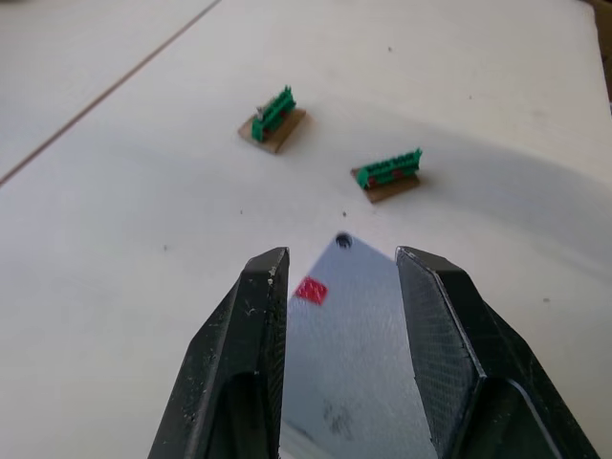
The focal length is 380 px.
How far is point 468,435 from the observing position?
6.3cm

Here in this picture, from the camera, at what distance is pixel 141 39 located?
0.996 feet

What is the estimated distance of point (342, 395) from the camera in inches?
4.78

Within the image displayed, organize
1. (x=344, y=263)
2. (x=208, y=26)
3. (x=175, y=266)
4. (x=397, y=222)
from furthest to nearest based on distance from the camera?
(x=208, y=26) > (x=397, y=222) > (x=175, y=266) > (x=344, y=263)

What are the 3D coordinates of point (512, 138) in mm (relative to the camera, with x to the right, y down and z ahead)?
(173, -76, 313)

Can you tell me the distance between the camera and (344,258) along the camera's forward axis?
156mm

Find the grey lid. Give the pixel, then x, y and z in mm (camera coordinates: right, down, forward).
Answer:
(358, 345), at (18, 41, 133)

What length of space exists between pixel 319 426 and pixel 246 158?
0.18 meters

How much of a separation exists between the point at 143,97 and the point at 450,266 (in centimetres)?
26.0

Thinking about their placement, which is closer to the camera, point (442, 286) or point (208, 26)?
point (442, 286)

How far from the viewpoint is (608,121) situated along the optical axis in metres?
0.36

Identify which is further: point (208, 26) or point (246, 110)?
point (208, 26)

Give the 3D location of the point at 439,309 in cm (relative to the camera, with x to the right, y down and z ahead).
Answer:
(2.5, 1.5, 7.1)

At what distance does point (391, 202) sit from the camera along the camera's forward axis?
0.826ft

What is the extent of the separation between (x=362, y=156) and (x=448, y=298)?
21.2 cm

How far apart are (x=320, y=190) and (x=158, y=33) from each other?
202 millimetres

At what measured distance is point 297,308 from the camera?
13.8 cm

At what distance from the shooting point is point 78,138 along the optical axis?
0.784 feet
